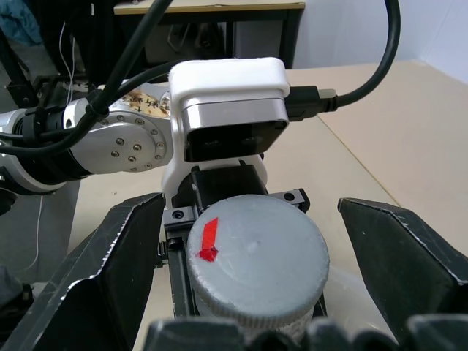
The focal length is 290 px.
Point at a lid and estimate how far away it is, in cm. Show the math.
Position in the image: (256, 251)
Endpoints: (188, 239), (324, 285)
Apparent size = √((324 - 188)² + (285 - 239)²) = 144 px
Physical size ≈ 4.6 cm
Depth = focal length · physical size / apparent size = 290 · 4.6 / 144 = 9.3 cm
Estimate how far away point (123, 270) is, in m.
0.065
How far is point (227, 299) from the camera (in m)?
0.083
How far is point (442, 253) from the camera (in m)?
0.062
